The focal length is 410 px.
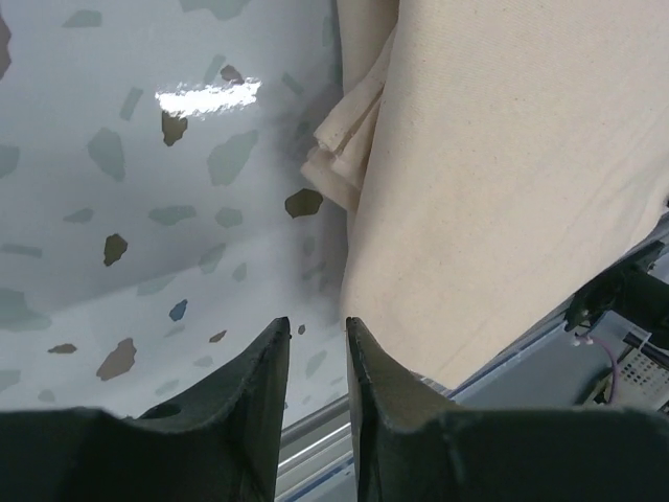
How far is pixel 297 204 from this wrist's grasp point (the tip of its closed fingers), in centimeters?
5.6

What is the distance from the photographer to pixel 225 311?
0.616 ft

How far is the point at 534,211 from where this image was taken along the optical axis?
0.640ft

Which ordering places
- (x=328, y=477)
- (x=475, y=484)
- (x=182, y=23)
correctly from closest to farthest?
(x=475, y=484) → (x=182, y=23) → (x=328, y=477)

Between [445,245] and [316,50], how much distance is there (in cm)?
9.3

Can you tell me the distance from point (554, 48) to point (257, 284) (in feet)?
0.497

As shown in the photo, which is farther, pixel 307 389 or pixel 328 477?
pixel 328 477

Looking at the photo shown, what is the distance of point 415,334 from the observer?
20.4cm

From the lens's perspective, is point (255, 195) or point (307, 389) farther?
point (307, 389)

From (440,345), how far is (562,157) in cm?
11.0

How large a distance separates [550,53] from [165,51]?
12.9 centimetres

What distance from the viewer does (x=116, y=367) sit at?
0.170 metres

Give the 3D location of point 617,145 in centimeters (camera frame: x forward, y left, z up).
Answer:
(20.3, -13.9, 5.5)

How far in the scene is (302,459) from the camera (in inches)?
12.14

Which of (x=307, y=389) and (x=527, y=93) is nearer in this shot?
(x=527, y=93)

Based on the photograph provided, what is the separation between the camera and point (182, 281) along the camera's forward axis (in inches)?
6.54

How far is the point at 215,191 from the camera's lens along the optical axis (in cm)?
15.4

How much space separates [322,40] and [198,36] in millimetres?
44

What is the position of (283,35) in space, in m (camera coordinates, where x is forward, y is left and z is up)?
(0.136, 0.019, 0.074)

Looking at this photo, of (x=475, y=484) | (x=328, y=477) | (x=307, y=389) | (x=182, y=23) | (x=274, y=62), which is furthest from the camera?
(x=328, y=477)

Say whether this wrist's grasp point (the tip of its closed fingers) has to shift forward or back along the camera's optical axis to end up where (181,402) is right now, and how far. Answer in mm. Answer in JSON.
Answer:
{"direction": "back", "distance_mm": 72}

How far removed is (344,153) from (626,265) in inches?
20.92

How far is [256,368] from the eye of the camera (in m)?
0.096

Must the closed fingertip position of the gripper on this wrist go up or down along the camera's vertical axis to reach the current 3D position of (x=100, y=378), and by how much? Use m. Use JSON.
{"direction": "down", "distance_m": 0.027}

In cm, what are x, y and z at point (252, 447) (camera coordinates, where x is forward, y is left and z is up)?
(7.8, 1.7, -3.7)

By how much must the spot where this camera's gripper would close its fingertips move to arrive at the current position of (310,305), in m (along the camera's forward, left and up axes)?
(0.072, 0.008, -0.003)

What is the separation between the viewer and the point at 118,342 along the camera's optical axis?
16.4 centimetres
